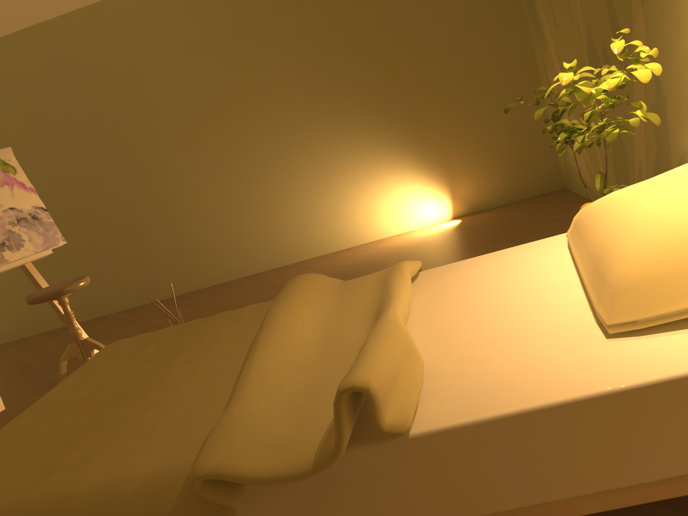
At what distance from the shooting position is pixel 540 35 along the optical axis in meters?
4.13

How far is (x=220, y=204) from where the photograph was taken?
4.90m

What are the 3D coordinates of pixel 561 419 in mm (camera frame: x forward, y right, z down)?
(969, 353, 263)

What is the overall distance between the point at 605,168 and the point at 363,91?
75.4 inches

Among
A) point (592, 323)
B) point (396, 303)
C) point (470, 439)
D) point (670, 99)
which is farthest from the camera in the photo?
point (670, 99)

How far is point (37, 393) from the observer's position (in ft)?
11.2

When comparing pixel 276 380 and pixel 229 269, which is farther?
pixel 229 269

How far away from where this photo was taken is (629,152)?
3064mm

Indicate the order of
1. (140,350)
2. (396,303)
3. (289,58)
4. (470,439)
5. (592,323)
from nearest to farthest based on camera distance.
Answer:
(470,439), (592,323), (396,303), (140,350), (289,58)

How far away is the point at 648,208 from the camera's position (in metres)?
1.31

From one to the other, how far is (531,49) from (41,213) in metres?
3.64

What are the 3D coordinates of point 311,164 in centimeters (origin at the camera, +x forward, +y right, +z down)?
(476, -26, -74)

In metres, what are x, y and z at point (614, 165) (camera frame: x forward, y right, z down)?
(3.35, 1.52, -0.52)

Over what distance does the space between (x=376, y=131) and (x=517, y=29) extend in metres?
1.27

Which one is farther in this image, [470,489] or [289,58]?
[289,58]

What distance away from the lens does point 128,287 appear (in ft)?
16.9

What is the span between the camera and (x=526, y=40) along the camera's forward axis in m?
4.41

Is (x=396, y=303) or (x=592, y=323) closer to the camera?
(x=592, y=323)

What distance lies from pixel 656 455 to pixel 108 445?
3.38ft

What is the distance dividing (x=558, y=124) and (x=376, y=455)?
5.70 feet

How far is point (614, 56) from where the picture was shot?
2.92m

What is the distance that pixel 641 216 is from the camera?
1284mm

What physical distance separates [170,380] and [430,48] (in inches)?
145
